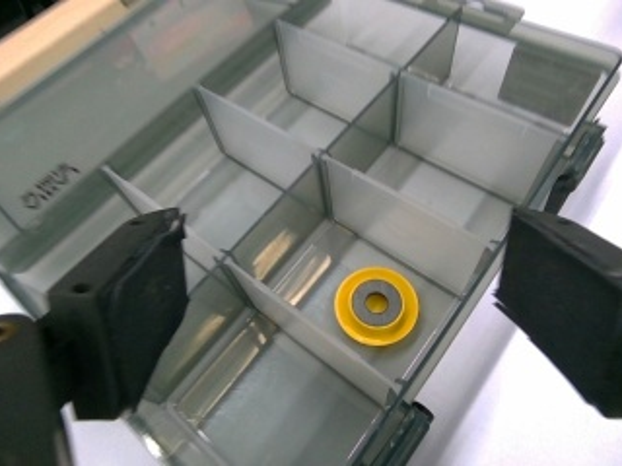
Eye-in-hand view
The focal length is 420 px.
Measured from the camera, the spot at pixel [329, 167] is 0.146m away.
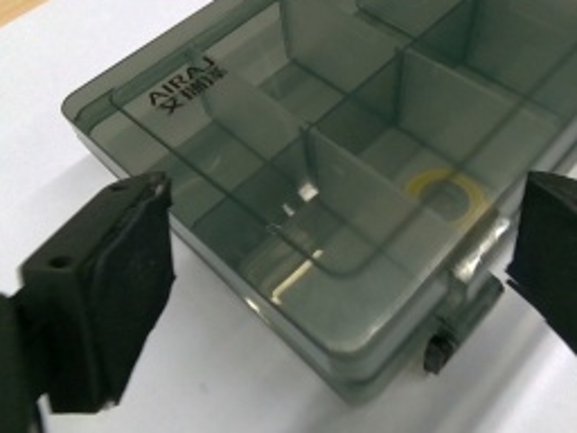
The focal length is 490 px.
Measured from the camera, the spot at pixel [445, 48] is 0.191m away.
